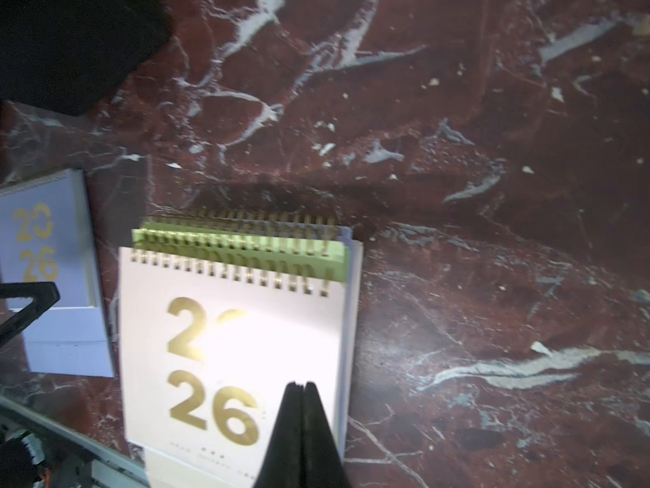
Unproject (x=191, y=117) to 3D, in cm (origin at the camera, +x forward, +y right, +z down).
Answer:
(22.9, -11.9, -10.4)

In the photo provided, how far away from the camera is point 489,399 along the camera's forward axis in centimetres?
19.2

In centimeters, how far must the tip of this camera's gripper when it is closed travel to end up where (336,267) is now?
6.8

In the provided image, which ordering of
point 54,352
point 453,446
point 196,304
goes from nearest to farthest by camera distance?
1. point 196,304
2. point 453,446
3. point 54,352

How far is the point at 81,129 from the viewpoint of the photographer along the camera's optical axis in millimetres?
265

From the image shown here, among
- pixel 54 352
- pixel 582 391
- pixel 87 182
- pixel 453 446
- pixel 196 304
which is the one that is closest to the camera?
pixel 196 304

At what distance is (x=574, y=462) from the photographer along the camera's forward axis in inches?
7.22

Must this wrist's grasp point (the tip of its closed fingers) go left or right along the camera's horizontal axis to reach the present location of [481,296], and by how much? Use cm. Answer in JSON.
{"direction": "right", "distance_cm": 10.8}

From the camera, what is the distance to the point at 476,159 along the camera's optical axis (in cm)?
18.1

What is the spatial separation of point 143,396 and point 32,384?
30.8cm

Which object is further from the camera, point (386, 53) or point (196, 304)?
point (386, 53)

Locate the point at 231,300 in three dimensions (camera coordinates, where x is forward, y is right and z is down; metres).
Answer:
(0.152, -0.054, 0.030)

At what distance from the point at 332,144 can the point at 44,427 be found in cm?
47.7

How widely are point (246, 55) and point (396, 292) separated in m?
0.21

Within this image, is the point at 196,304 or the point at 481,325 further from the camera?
the point at 481,325

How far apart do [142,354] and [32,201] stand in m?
0.26

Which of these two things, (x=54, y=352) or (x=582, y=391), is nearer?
(x=582, y=391)

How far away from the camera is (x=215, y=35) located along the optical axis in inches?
8.53

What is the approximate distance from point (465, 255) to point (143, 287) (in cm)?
20.9

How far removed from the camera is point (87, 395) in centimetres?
29.6

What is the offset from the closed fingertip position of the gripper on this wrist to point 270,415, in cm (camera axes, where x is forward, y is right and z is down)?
(5.8, -2.2, 4.0)

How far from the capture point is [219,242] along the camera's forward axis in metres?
0.17

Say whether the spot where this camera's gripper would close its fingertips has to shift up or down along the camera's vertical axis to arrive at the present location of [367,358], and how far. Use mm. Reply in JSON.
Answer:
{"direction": "down", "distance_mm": 30}

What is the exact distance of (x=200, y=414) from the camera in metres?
0.17

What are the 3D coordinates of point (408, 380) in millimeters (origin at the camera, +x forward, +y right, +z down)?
(203, 58, 90)

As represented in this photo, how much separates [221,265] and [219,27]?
0.623 ft

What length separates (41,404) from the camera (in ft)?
1.05
